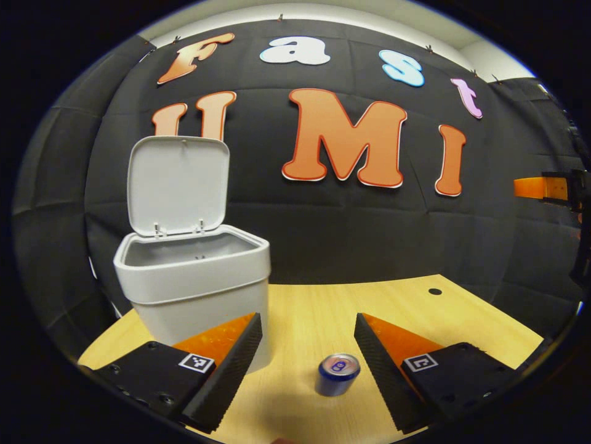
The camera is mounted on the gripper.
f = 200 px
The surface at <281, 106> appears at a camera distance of 46 cm.
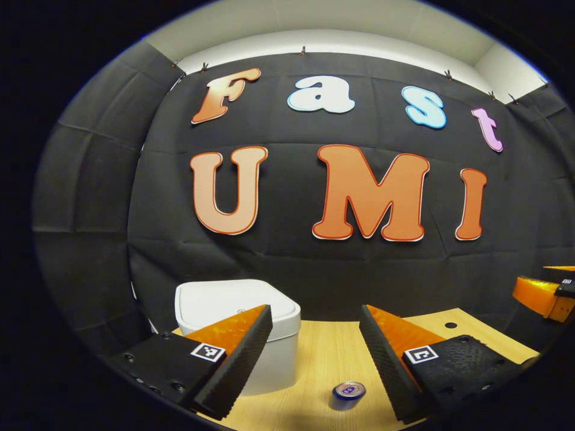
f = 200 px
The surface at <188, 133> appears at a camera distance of 68 cm.
